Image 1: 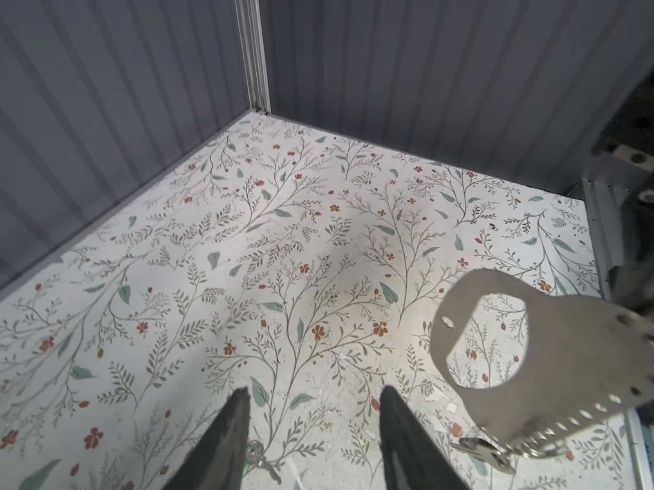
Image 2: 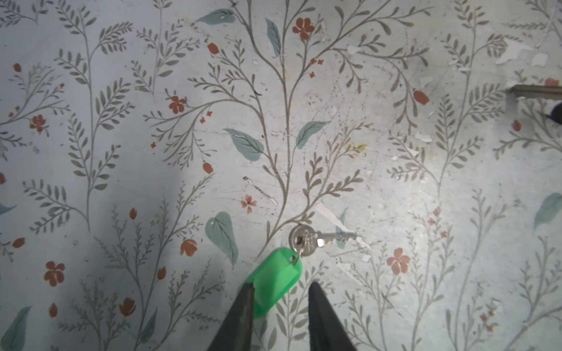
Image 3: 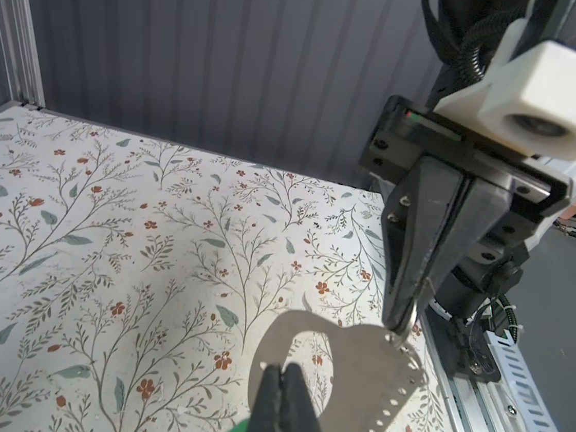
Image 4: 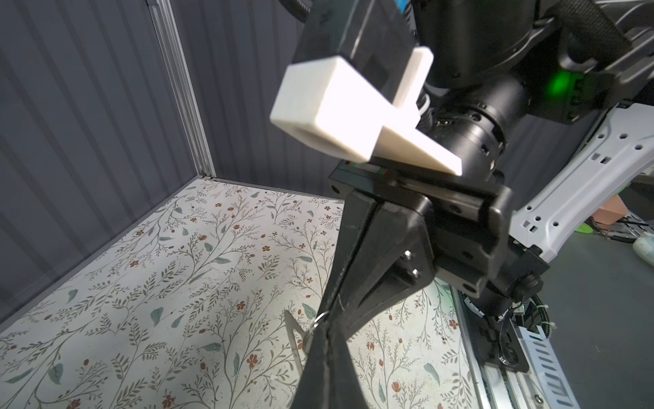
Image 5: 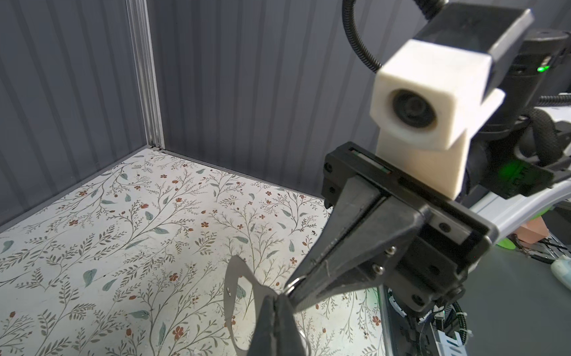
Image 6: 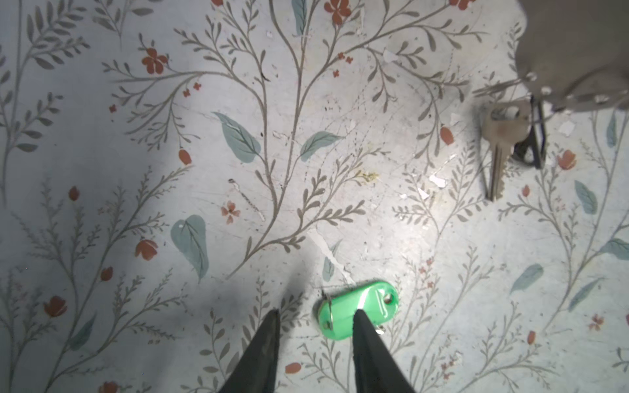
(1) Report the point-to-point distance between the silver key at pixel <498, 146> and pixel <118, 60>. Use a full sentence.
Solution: The straight-line distance between the silver key at pixel <498, 146> and pixel <118, 60> is 222 mm.
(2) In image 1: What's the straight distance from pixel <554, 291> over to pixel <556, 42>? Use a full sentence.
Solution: distance from pixel <554, 291> to pixel <556, 42> is roughly 358 mm
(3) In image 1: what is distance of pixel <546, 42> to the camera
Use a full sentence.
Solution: Pixel <546, 42> is at a depth of 448 mm.
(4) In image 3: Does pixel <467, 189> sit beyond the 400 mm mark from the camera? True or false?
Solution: False
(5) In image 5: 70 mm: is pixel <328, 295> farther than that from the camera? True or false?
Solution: True
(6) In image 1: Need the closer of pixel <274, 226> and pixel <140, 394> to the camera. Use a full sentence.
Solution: Between pixel <274, 226> and pixel <140, 394>, the lens is nearest to pixel <140, 394>.
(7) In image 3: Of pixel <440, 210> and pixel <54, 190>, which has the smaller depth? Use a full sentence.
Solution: Looking at pixel <440, 210> and pixel <54, 190>, the camera sits closer to pixel <440, 210>.
